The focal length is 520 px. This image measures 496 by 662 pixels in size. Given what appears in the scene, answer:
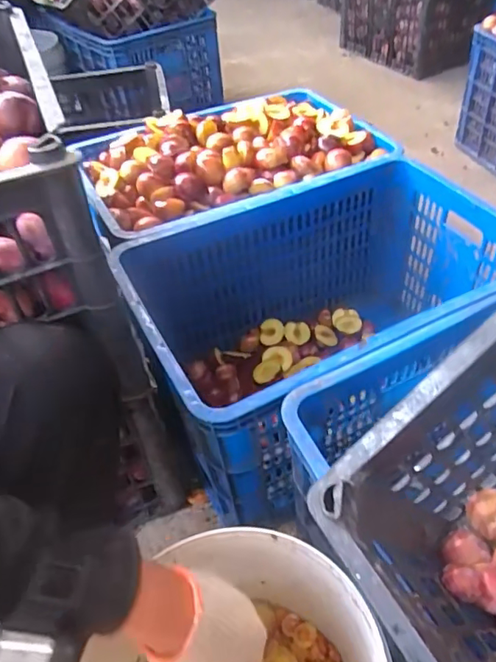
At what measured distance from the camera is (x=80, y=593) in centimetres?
34.7

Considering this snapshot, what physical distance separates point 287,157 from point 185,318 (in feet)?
1.043

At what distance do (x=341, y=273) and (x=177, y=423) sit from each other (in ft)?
1.602

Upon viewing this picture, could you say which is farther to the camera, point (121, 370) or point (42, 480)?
point (121, 370)

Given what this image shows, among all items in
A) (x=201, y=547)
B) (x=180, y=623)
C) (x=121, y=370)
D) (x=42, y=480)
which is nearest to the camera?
(x=180, y=623)

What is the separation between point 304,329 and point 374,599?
67.3 cm

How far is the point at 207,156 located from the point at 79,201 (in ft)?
1.580

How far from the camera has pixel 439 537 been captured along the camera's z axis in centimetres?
49.9

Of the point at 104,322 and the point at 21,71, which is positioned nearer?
the point at 104,322

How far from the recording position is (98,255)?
47.2 centimetres

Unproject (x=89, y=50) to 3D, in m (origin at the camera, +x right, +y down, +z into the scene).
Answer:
(-0.406, -0.722, 1.439)

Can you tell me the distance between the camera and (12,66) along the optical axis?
693 mm

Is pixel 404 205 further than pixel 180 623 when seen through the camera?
Yes

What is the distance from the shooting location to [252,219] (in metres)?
0.821

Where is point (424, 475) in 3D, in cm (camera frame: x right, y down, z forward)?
(15.5, 12.6, 43.9)

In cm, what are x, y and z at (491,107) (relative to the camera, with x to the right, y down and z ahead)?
(62.9, -57.4, 134.5)

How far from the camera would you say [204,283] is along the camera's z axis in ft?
2.786

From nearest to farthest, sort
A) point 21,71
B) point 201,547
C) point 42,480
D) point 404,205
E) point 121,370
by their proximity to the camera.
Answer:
point 42,480 → point 201,547 → point 121,370 → point 21,71 → point 404,205

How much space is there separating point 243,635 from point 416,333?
370 millimetres

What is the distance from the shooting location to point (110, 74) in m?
1.358

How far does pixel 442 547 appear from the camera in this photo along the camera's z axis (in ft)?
1.634

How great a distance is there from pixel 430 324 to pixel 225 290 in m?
0.377

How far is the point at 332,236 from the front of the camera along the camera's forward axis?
0.931 metres
